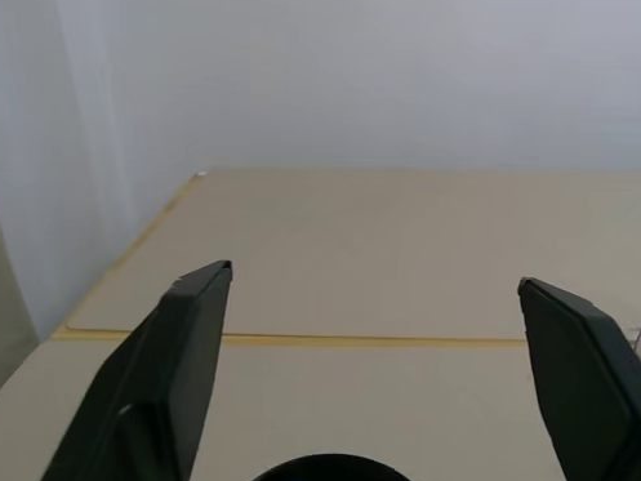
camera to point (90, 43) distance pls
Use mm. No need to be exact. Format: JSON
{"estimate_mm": 974}
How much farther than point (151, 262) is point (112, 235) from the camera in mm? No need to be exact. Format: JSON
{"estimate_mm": 515}
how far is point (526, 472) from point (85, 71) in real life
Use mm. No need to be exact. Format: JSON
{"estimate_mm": 1011}
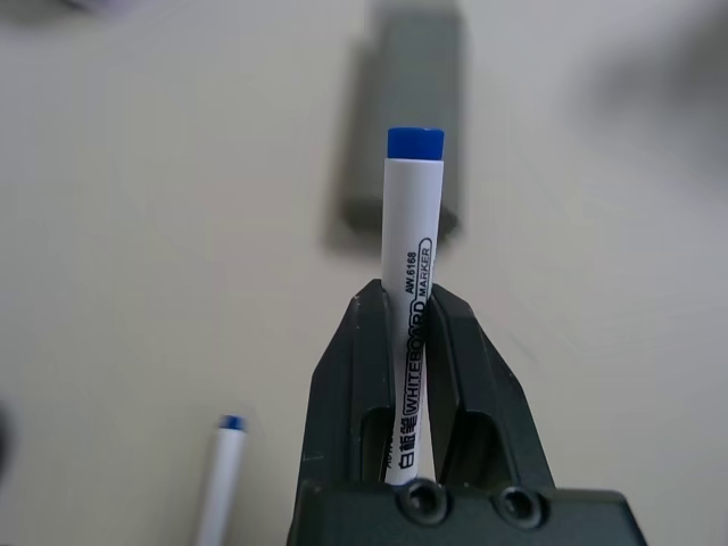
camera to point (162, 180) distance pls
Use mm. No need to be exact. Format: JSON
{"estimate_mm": 254}
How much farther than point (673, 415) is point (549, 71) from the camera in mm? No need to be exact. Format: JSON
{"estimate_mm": 97}
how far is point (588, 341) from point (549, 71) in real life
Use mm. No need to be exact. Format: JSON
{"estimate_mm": 199}
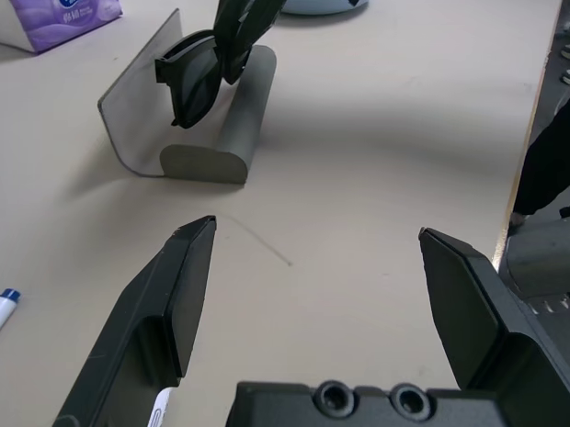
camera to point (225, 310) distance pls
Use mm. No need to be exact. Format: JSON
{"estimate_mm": 192}
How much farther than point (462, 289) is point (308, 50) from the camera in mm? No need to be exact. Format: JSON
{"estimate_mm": 295}
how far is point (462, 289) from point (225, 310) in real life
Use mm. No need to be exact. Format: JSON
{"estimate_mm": 129}
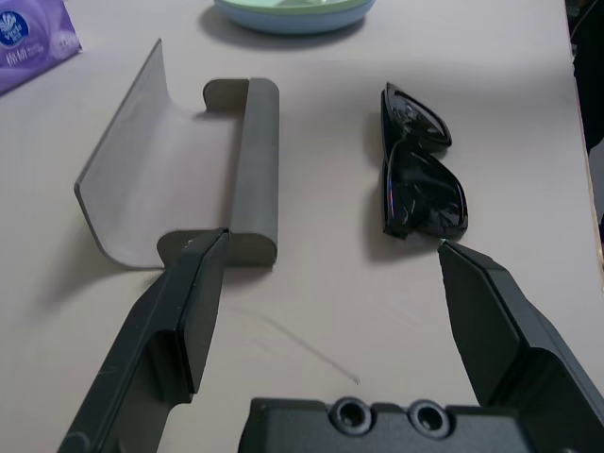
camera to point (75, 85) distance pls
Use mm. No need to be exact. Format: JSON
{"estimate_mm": 325}
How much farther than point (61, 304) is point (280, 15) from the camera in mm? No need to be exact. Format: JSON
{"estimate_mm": 187}
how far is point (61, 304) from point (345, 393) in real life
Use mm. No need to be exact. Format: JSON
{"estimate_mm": 144}
